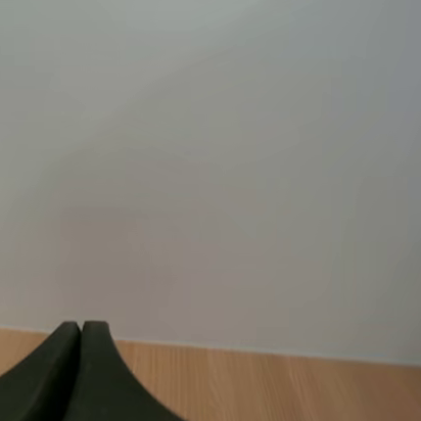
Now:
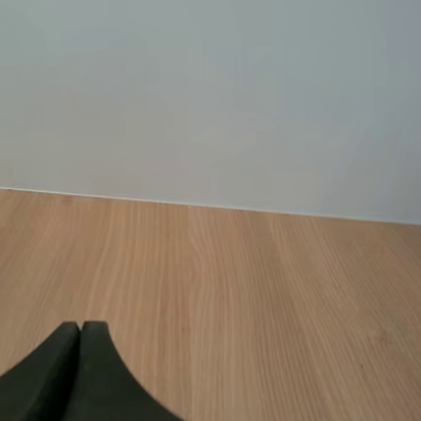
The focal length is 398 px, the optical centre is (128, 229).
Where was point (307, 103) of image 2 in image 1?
[310, 256]
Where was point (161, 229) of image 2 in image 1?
[182, 374]
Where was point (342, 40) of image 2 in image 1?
[334, 205]
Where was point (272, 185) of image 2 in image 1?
[286, 328]
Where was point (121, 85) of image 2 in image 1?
[141, 242]
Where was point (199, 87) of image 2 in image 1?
[211, 244]
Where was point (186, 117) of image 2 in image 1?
[201, 268]
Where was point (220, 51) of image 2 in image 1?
[227, 215]
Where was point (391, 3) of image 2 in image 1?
[370, 178]
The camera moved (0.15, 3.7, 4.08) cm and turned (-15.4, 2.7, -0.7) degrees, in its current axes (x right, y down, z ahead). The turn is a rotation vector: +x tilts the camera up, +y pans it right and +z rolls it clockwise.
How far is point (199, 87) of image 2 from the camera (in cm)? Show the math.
Same point in image 1: (211, 244)
Lens distortion: small
Without the rotation = (211, 244) rotated by (15.4, -2.7, 0.7) degrees = (194, 137)
Disparity in y = 137 − 87 = 50 px
Pixels from centre = 137 − 229 = -92 px
Depth = (focal length × move down − pixels from centre × move ahead) / disparity = (398 × 3.7 − (-92) × 4.08) / 50 = (1472.6 − (-375.36)) / 50 = 1847.96 / 50 = 37.0 cm
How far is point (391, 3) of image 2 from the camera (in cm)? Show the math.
Same point in image 1: (370, 178)
Lens distortion: too large to triangulate
Estimated depth ≈ 31.2 cm
